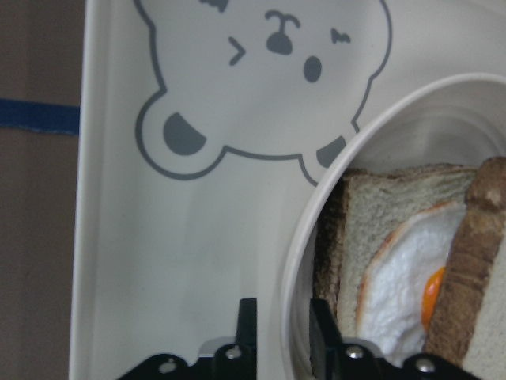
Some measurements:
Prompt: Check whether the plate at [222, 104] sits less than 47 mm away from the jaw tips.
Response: No

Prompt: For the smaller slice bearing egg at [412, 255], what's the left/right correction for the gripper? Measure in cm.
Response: Roughly 5.9 cm right.

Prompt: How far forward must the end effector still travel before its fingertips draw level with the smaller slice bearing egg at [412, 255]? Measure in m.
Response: 0.010 m.

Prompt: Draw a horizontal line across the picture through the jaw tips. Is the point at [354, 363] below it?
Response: Yes.

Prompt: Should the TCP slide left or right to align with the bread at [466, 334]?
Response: Hmm, right.

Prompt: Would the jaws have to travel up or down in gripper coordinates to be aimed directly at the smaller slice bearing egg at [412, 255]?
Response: The gripper should go up.

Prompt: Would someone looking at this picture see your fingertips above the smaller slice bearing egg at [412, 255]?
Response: No.

